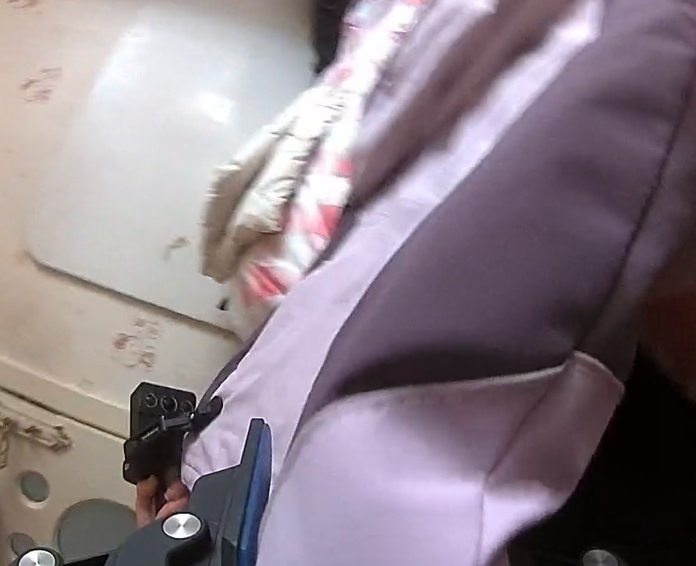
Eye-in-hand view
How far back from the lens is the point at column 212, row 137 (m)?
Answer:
1.136 metres
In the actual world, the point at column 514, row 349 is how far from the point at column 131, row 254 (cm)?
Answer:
111.3 centimetres
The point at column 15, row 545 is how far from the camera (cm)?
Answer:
93.1 centimetres
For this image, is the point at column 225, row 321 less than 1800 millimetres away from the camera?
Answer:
yep
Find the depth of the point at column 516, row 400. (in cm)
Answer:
8.5 centimetres
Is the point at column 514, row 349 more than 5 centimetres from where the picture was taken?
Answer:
yep
